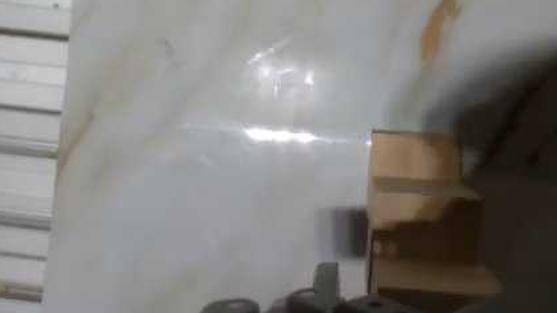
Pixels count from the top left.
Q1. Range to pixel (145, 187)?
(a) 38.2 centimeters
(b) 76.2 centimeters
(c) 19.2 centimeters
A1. (a) 38.2 centimeters

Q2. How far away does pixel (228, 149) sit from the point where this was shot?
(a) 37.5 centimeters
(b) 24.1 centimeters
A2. (a) 37.5 centimeters

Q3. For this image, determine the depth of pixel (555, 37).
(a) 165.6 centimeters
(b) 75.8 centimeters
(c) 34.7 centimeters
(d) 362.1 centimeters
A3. (c) 34.7 centimeters

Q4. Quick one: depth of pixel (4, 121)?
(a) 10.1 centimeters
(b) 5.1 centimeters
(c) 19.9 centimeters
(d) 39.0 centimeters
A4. (d) 39.0 centimeters

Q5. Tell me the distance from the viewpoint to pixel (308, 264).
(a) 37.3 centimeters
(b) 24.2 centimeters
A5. (a) 37.3 centimeters

